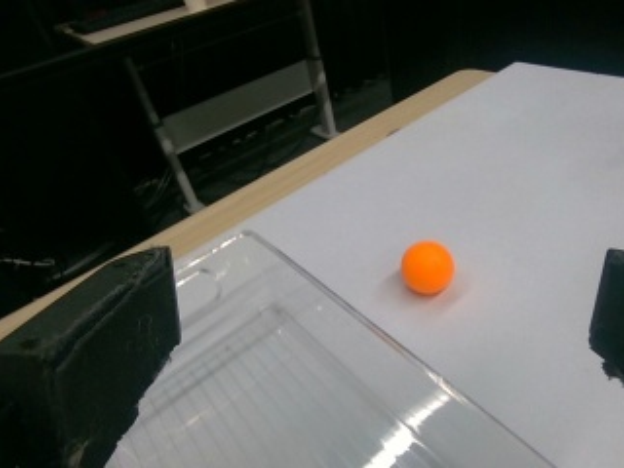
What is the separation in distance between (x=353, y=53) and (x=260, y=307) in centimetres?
236.5

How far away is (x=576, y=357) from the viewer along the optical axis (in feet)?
0.86

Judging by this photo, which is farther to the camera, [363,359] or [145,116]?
[145,116]

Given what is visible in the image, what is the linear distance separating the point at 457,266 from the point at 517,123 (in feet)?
0.85

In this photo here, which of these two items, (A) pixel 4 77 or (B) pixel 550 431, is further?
(A) pixel 4 77

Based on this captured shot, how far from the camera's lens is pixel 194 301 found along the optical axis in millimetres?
385

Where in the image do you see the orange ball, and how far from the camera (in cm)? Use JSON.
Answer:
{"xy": [428, 268], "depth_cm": 30.7}

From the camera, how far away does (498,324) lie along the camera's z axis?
0.29m

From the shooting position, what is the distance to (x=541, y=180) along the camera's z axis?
1.339 feet

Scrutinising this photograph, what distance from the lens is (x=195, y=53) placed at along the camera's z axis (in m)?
1.81

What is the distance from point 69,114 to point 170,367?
1.16m

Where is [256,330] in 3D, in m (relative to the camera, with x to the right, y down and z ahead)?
(-0.043, 0.077, 0.341)

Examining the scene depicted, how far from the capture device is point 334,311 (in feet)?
0.82

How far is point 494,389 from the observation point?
0.26 metres

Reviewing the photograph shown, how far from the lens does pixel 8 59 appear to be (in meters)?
1.07

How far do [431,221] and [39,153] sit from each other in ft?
4.16

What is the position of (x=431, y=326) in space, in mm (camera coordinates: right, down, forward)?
(89, 68, 306)

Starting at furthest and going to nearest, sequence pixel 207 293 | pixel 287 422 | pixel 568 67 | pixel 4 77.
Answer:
pixel 4 77 → pixel 568 67 → pixel 207 293 → pixel 287 422
